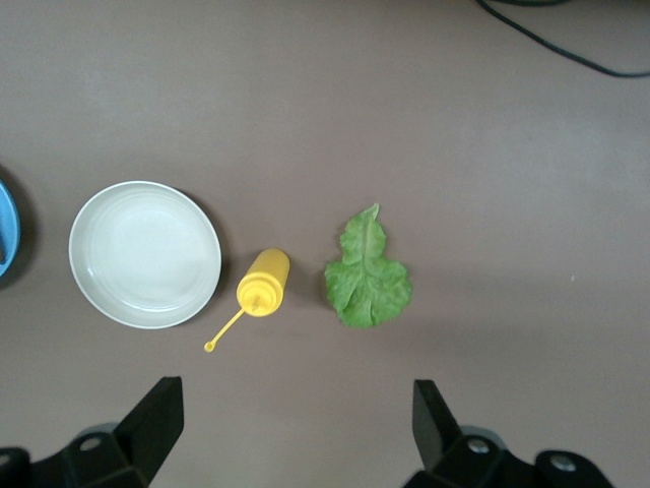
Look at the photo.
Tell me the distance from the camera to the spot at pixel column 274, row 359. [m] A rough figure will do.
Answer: About 0.57 metres
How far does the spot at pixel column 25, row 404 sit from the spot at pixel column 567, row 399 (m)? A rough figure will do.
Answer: About 0.81 metres
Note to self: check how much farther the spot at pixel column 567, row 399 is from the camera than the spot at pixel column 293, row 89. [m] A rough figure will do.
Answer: About 0.09 metres
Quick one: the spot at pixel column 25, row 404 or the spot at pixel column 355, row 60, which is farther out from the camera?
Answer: The spot at pixel column 25, row 404
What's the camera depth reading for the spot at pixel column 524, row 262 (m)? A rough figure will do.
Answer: About 0.55 metres
